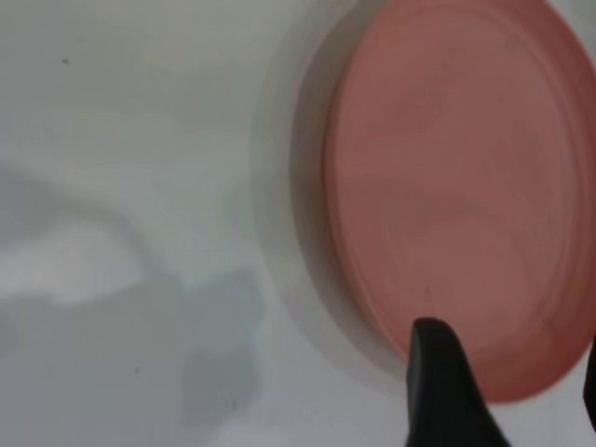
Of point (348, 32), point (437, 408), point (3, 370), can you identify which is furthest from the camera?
point (348, 32)

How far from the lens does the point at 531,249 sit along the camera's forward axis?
0.919ft

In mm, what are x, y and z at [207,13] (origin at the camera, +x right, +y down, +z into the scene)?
(-33, -73, 193)

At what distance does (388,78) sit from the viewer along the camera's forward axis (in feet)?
0.762

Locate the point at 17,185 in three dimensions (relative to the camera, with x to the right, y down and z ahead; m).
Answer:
(-0.081, -0.013, 0.163)

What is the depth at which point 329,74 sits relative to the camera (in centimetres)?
21.8

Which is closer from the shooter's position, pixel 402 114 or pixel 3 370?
pixel 3 370

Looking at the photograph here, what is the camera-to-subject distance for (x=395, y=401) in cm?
23.0

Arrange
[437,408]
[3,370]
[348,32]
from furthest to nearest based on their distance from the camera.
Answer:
[348,32] → [3,370] → [437,408]

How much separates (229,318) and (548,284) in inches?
6.73

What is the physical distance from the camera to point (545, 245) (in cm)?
28.6

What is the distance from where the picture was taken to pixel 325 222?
0.704 ft

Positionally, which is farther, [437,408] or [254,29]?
[254,29]

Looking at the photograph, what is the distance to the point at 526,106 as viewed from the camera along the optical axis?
0.280m

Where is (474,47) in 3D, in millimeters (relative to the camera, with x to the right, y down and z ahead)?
(77, -83, 260)

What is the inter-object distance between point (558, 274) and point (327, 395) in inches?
5.68

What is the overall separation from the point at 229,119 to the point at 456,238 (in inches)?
4.57

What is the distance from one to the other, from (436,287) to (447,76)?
0.302 ft

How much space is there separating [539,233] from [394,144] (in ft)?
0.333

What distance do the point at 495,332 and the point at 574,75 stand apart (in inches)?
5.25

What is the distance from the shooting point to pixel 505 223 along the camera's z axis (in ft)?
0.888

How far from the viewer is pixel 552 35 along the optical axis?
0.278 metres
